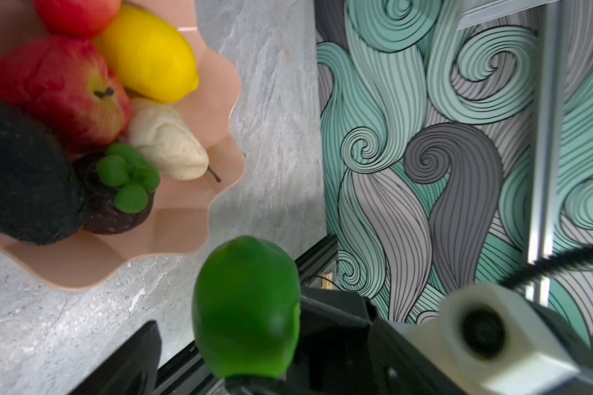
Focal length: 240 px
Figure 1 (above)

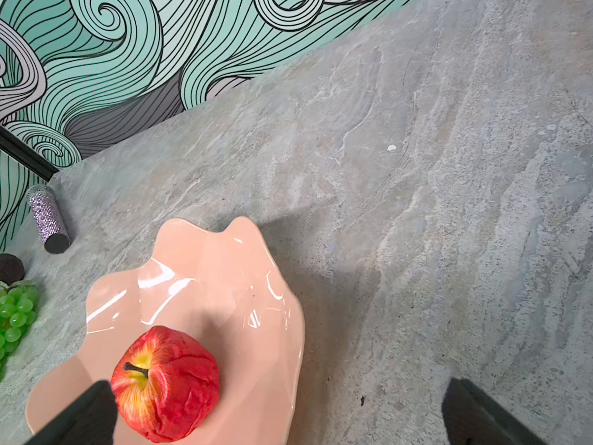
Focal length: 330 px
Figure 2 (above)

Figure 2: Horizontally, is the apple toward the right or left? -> Left.
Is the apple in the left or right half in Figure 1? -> Left.
